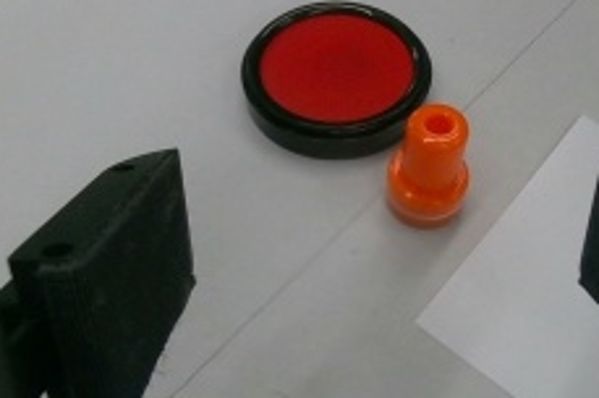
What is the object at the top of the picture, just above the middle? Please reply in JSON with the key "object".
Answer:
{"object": "round red pad with a black rim"}
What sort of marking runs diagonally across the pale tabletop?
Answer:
a thin, dark straight line
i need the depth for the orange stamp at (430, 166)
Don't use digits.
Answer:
Sixteen centimetres
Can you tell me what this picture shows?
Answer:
Dark gripper fingers reach in from the sides over a pale surface that holds a round black-rimmed red pad, a glossy orange knobbed piece and a white sheet.
